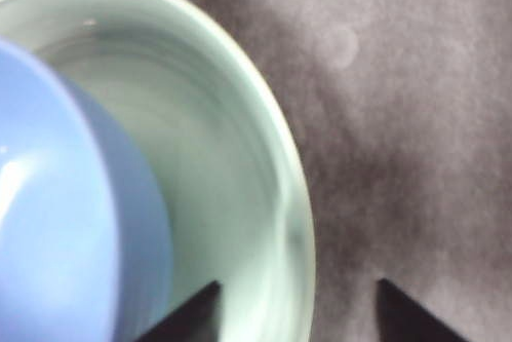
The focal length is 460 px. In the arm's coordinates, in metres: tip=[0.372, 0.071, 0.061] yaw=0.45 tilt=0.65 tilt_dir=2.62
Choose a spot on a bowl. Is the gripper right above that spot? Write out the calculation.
Bowl: at (43, 218)
Going straight down, the gripper lands at: (308, 294)
Error right in the picture ~ -0.116 m
Error up in the picture ~ 0.024 m
Picture right, in the arm's axes = (cos(yaw), sin(yaw)) = (cos(0.45), sin(0.45)) = (0.900, 0.435)
Picture up, in the arm's axes = (-sin(yaw), cos(yaw)) = (-0.435, 0.900)
Move = error right * picture right + error up * picture up = -0.116 * (0.900, 0.435) + 0.024 * (-0.435, 0.900) = (-0.115, -0.029) m
Target = tip + move = (0.372, 0.071) + (-0.115, -0.029) = (0.257, 0.042) m
Length of the move = sqrt((-0.115)**2 + (-0.029)**2) = 0.119 m
Lined up (within 0.02 m)? 0.119 >= 0.02, so no
